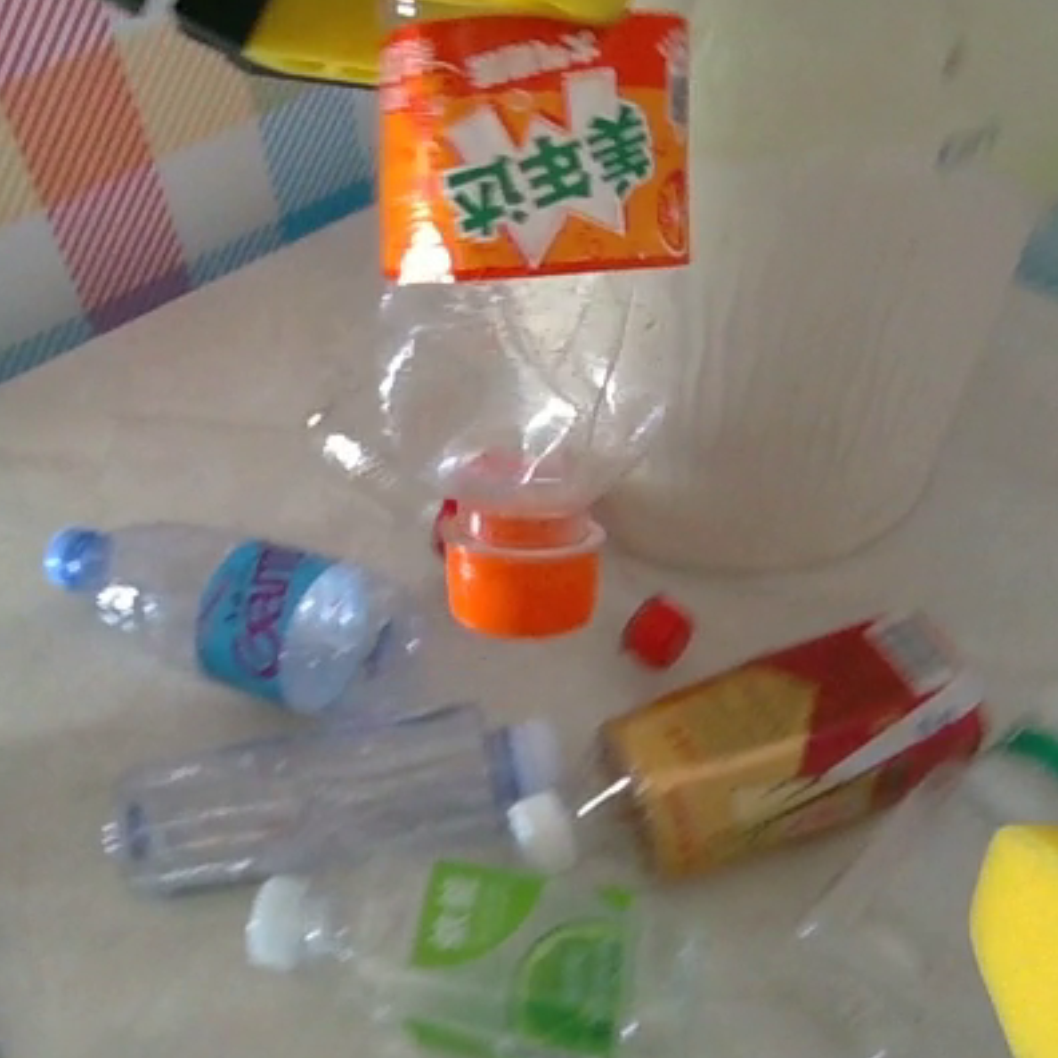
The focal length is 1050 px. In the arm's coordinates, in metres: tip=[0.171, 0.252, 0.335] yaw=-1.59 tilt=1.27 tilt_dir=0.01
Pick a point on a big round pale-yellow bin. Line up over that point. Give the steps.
Big round pale-yellow bin: pixel (845, 329)
Where the gripper would land: below the image
Offset right in the image: about 0.141 m
Offset up in the image: about 0.296 m
Image right, in the arm's axes = (cos(yaw), sin(yaw)) = (cos(-1.59), sin(-1.59)) = (-0.019, -1.000)
Image up, in the arm's axes = (-sin(yaw), cos(yaw)) = (1.000, -0.019)
Move = offset right * image right + offset up * image up = 0.141 * (-0.019, -1.000) + 0.296 * (1.000, -0.019) = (0.293, -0.147) m
New position = tip + move = (0.171, 0.252) + (0.293, -0.147) = (0.464, 0.105) m
Distance to move = sqrt(0.293^2 + (-0.147)^2) = 0.328 m
Lined up to begin with (within 0.02 m)? 0.328 >= 0.02, so no
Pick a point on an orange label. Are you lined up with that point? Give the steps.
Orange label: pixel (535, 142)
Where the gripper would land: below the image
Offset right in the image: about 0.016 m
Offset up in the image: about 0.118 m
Image right, in the arm's axes = (cos(yaw), sin(yaw)) = (cos(-1.59), sin(-1.59)) = (-0.019, -1.000)
Image up, in the arm's axes = (-sin(yaw), cos(yaw)) = (1.000, -0.019)
Move = offset right * image right + offset up * image up = 0.016 * (-0.019, -1.000) + 0.118 * (1.000, -0.019) = (0.118, -0.018) m
New position = tip + move = (0.171, 0.252) + (0.118, -0.018) = (0.289, 0.234) m
Distance to move = sqrt(0.118^2 + (-0.018)^2) = 0.119 m
Lined up (within 0.02 m)? 0.119 >= 0.02, so no
